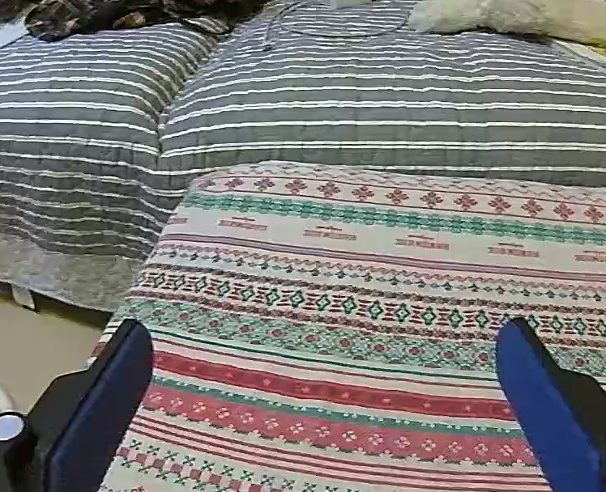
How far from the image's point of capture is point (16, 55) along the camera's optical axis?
0.622 metres

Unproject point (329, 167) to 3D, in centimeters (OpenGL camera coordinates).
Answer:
(2.3, 7.0, -44.3)

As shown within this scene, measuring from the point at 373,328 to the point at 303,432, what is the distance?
0.086 m

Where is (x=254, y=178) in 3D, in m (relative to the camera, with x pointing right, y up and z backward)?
(-0.043, 0.059, -0.438)

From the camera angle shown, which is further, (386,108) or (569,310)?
(386,108)

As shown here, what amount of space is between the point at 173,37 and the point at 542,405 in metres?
0.675

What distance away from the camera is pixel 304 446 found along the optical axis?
26.1 cm

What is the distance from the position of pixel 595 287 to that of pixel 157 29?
64.5cm

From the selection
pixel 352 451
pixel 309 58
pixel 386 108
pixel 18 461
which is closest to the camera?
pixel 18 461

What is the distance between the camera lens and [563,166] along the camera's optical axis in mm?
412

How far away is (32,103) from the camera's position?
526 mm

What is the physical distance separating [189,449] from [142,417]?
0.119ft

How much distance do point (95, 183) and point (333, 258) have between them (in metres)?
0.315

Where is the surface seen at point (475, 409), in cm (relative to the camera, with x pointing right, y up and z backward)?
(9.8, -9.7, -26.8)

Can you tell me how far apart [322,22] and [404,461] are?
59.2 centimetres

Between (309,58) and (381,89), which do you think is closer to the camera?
(381,89)

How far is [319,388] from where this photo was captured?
28.8 centimetres

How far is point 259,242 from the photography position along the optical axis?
0.387 meters

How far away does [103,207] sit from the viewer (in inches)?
21.66

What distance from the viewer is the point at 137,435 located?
26.8cm

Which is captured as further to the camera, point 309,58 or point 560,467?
point 309,58

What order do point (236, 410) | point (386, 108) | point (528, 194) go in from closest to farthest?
point (236, 410) < point (528, 194) < point (386, 108)

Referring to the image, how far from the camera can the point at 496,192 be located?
39.7cm
